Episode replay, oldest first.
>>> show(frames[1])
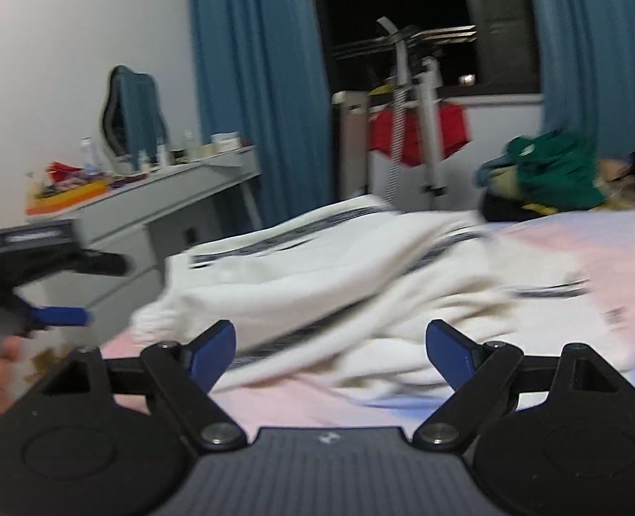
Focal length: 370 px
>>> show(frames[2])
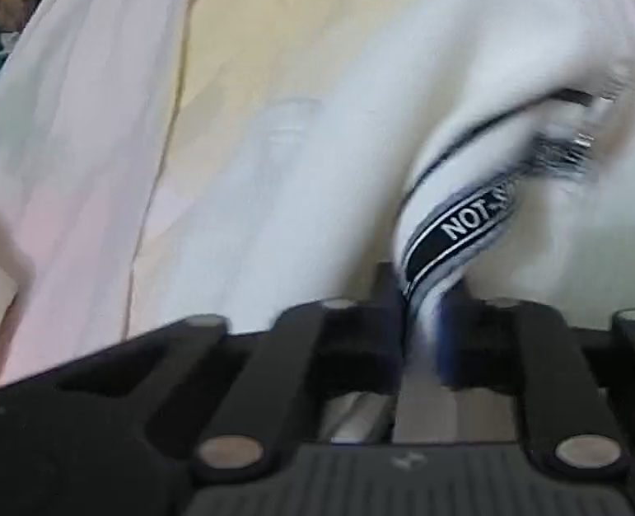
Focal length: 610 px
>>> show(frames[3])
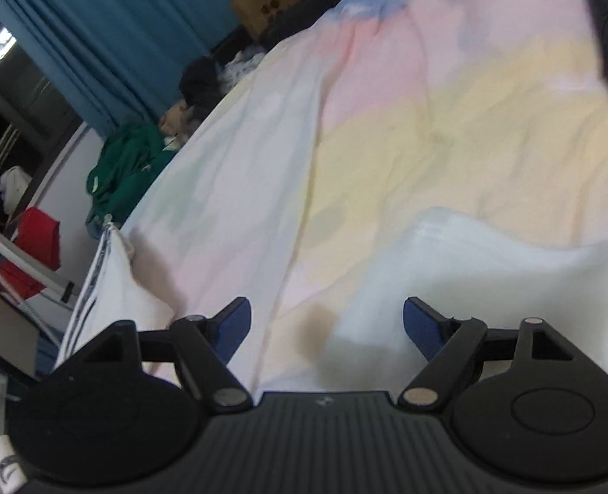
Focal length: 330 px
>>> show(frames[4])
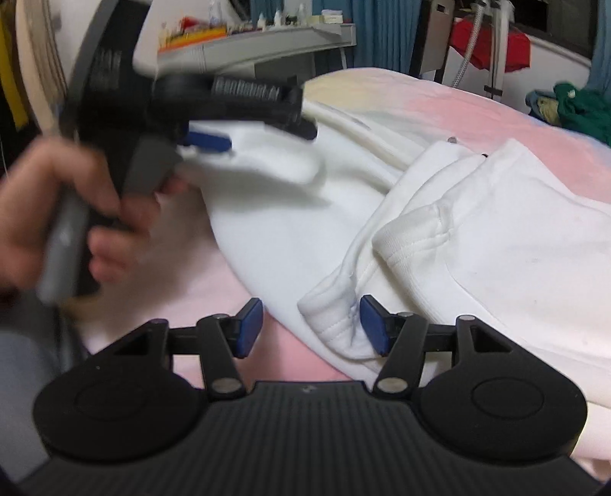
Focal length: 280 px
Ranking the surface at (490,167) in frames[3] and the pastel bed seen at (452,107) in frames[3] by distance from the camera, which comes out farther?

The pastel bed seen at (452,107) in frames[3].

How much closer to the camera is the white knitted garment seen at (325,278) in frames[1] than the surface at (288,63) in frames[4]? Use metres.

1.45 metres.

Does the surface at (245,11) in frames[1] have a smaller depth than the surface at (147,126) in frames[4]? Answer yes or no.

No.

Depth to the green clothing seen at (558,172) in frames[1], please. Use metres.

1.16 metres.

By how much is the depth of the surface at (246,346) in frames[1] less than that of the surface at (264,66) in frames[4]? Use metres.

1.29 metres.

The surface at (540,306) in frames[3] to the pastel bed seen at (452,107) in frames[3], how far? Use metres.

0.20 metres.

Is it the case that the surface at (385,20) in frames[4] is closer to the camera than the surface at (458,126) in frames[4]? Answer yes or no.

No.

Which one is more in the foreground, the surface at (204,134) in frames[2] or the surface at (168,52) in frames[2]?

The surface at (204,134) in frames[2].

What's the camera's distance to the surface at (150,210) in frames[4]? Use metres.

0.17 metres.

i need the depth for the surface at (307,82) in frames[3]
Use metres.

0.40 metres.

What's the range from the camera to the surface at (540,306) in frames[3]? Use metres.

0.13 metres.

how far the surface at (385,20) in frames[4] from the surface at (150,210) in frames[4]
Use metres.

2.00 metres.

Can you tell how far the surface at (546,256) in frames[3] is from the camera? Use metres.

0.14 metres.

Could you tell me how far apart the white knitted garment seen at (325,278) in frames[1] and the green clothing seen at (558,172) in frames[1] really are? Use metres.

1.24 metres.

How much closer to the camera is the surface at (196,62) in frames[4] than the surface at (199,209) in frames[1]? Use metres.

1.23 metres.

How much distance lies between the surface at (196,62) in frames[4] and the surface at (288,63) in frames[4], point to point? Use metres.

1.02 metres.

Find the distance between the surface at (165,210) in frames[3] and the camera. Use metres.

0.43 metres.

